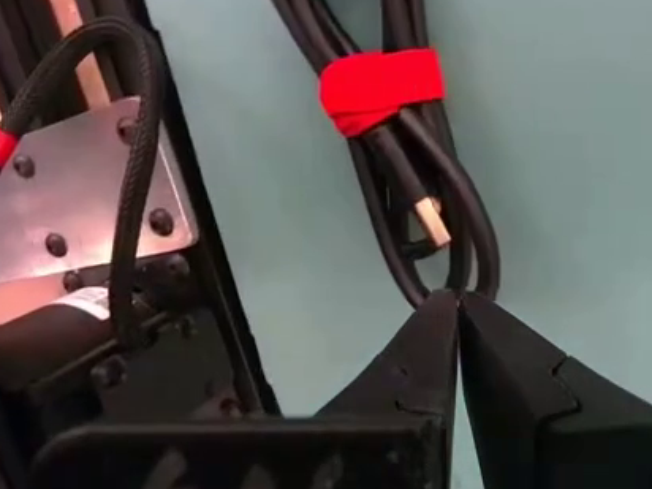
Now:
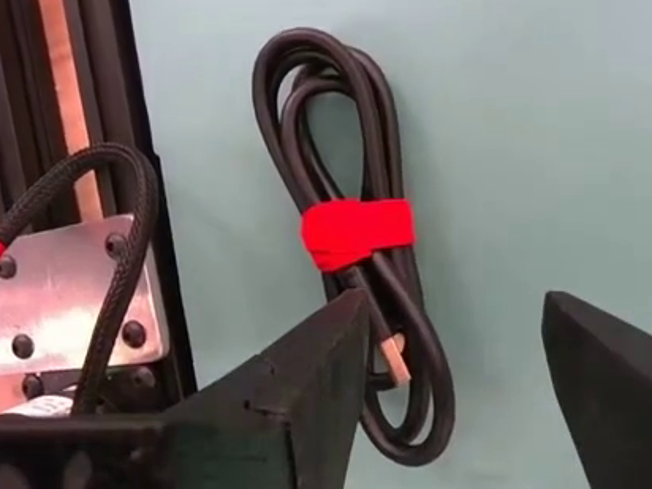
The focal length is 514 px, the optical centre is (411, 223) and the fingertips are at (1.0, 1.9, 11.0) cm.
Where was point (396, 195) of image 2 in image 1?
[421, 44]
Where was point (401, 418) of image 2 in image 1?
[441, 286]
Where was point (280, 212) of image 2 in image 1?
[296, 81]
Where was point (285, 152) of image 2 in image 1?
[293, 5]
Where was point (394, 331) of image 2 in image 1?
[430, 194]
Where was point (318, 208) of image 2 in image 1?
[336, 64]
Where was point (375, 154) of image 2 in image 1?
out of view
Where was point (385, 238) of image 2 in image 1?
[412, 92]
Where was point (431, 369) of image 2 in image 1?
[471, 229]
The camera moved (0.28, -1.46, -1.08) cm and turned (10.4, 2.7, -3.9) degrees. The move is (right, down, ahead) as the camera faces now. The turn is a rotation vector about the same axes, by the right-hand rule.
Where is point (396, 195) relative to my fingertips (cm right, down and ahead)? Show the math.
Match in image 1: (421, 44)
Lens distortion: small
With the camera's turn undone = (421, 44) rotated by (-10.4, -2.7, 3.9) degrees = (405, 144)
Disparity in y = 144 - 195 = -51 px
Pixels from centre = 144 - 223 = -79 px
Depth = (focal length × move down - pixels from centre × move ahead) / disparity = (514 × (-1.46) - (-79) × (-1.08)) / (-51) = (-750.44 - 85.32) / (-51) = -835.76 / (-51) = 16.4 cm
Right of the camera = (x - centre x) × depth / focal length = (396 - 411) × 16.4 / 514 = -0.5 cm
Down from the camera = (y - centre y) × depth / focal length = (195 - 223) × 16.4 / 514 = -0.9 cm
From the fingertips = (right, down, depth) - fingertips = (-0.5, -0.9, 16.4) - (1.0, 1.9, 11.0) = (-1.5, -2.8, 5.4) cm
Between the fingers? no
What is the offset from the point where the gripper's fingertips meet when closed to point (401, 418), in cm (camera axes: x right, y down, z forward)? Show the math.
Match in image 1: (441, 286)
Lens distortion: small
With the camera's turn undone = (441, 286) rotated by (-10.4, -2.7, 3.9) degrees = (410, 385)
Disparity in y = 385 - 418 = -33 px
Pixels from centre = 385 - 223 = 162 px
Depth = (focal length × move down - pixels from centre × move ahead) / disparity = (514 × (-1.46) - 162 × (-1.08)) / (-33) = (-750.44 - (-174.96)) / (-33) = -575.48 / (-33) = 17.4 cm
Right of the camera = (x - centre x) × depth / focal length = (401 - 411) × 17.4 / 514 = -0.3 cm
Down from the camera = (y - centre y) × depth / focal length = (418 - 223) × 17.4 / 514 = 6.6 cm
From the fingertips = (right, down, depth) - fingertips = (-0.3, 6.6, 17.4) - (1.0, 1.9, 11.0) = (-1.3, 4.7, 6.4) cm
Between the fingers? no
